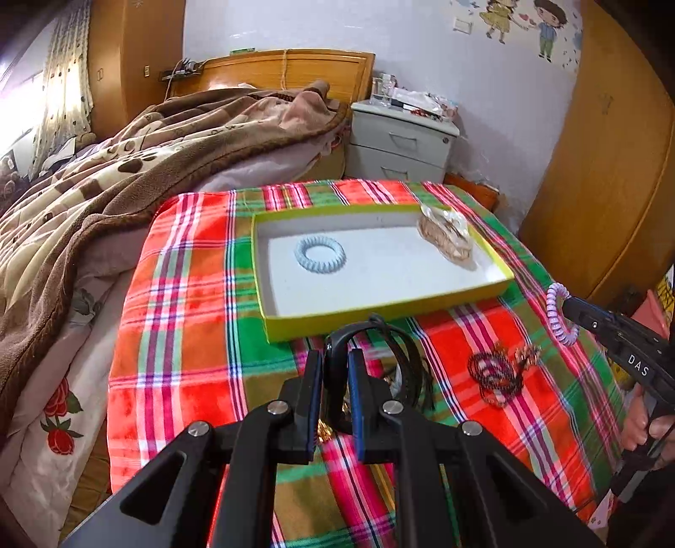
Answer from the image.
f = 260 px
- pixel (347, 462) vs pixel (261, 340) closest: Pixel (347, 462)
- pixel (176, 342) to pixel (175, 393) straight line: 0.047 m
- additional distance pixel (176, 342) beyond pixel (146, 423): 0.053 m
